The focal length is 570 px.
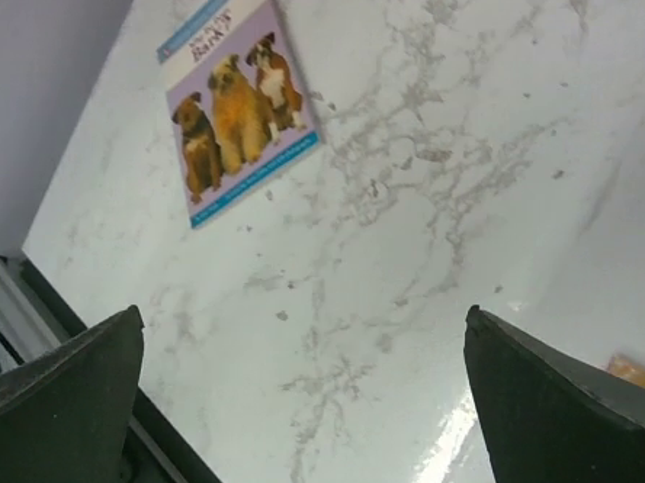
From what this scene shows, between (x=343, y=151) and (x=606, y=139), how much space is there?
18.7 centimetres

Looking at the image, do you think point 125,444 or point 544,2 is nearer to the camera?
point 544,2

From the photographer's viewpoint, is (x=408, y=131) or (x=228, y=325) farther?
(x=228, y=325)

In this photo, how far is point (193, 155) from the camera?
1.790 feet

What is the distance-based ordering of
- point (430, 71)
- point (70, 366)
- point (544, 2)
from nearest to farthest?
point (70, 366) < point (544, 2) < point (430, 71)

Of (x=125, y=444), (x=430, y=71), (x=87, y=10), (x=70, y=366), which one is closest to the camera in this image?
(x=70, y=366)

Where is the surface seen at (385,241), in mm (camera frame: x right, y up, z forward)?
(45, 0, 408)

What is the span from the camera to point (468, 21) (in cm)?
40.8

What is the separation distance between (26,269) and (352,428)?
1.678 feet

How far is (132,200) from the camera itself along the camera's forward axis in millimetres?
593

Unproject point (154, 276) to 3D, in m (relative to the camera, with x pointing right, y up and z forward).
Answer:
(-0.162, -0.034, 0.546)

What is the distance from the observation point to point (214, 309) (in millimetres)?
491

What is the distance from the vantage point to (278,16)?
1.707 ft

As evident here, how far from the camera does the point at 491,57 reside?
391mm

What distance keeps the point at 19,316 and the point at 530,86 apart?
0.617 m

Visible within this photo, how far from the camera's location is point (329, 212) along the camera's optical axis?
442 millimetres

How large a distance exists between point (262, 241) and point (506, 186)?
20.4 cm

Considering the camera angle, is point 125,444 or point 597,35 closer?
point 597,35

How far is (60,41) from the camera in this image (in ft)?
2.272

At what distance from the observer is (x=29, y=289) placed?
0.689m

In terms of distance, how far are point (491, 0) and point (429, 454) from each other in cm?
31.1

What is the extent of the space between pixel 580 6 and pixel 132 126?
0.455 metres

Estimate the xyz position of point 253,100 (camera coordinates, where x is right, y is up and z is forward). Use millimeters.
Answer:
(-62, 126, 508)
